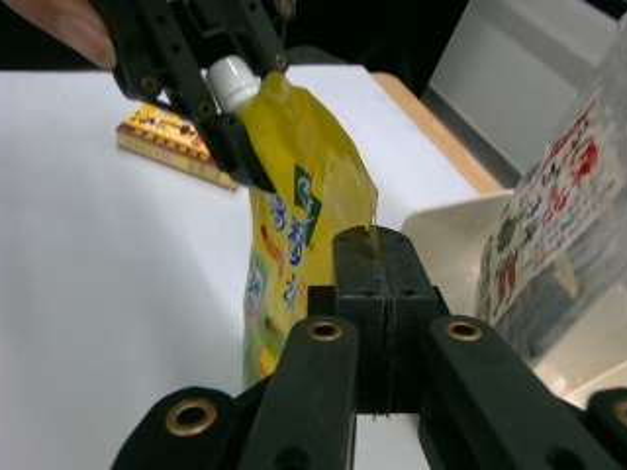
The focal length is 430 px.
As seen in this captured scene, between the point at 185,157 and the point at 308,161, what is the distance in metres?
0.276

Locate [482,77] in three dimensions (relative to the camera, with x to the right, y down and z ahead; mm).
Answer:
(622, -579, 1529)

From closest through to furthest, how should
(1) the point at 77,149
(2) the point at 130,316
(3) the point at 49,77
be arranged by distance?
1. (2) the point at 130,316
2. (1) the point at 77,149
3. (3) the point at 49,77

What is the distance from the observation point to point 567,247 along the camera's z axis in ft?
0.652

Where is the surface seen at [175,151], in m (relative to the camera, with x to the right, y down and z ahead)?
(-0.125, -0.076, 0.390)

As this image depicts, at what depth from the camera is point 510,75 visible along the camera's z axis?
4.710ft

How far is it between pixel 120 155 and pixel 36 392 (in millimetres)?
222

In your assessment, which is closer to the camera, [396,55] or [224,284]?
[224,284]

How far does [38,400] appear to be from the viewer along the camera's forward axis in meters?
0.255

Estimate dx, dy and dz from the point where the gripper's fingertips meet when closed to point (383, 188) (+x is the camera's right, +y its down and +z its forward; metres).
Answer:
(0.061, -0.057, 0.338)

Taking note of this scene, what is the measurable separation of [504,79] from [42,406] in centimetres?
160.1

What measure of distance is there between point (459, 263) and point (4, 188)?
1.280 feet

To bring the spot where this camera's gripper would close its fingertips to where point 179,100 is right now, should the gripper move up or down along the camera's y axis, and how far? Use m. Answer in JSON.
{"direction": "up", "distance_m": 0.061}

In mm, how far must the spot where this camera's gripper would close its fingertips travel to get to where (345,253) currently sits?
11

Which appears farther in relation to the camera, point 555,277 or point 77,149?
point 77,149

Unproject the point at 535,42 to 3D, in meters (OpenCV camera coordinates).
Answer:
(0.714, -0.620, 1.328)

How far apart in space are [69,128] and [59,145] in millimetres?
27

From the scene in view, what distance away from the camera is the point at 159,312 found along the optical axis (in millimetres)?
307

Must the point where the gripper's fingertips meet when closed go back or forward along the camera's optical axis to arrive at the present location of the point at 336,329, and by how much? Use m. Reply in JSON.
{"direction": "back", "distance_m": 0.038}

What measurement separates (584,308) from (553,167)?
11.0cm

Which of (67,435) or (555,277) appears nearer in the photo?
(555,277)

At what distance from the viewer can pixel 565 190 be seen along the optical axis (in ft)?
0.720

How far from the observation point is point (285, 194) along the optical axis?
16.5cm

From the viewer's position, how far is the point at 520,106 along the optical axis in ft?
4.721

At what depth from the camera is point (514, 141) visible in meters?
1.504

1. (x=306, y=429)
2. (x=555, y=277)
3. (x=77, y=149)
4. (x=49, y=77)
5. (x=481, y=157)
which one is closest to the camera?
(x=306, y=429)

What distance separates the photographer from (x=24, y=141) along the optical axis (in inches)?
15.26
